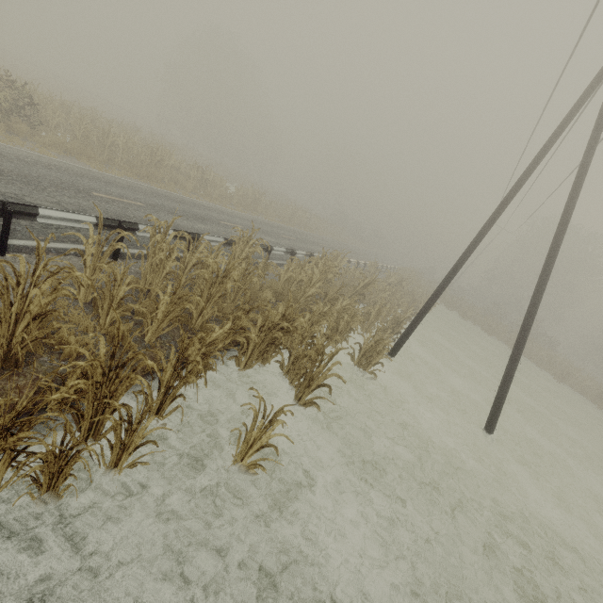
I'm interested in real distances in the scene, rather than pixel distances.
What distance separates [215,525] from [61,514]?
1682 millimetres

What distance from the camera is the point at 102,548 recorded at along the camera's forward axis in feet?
10.2

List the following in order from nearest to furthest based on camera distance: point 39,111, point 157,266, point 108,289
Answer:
point 108,289 < point 157,266 < point 39,111

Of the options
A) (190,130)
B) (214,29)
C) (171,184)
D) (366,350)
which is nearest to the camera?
(366,350)

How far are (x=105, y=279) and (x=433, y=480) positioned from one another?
7.80m

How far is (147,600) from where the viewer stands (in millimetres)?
2959

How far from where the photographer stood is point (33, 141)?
12.6 m

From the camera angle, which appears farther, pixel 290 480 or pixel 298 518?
pixel 290 480

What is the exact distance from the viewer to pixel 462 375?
1585 cm

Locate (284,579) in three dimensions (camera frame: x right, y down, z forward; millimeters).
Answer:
(-214, 3412, 3695)

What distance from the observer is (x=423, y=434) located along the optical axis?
27.4ft

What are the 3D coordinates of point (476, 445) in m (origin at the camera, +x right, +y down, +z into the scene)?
(5.47, 4.49, 9.43)

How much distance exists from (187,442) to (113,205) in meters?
8.40

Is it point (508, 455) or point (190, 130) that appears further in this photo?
point (190, 130)

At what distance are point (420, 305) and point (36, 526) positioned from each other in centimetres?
2285

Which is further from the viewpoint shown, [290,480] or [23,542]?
[290,480]

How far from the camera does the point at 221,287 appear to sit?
5.94 m

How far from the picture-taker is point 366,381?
9500mm
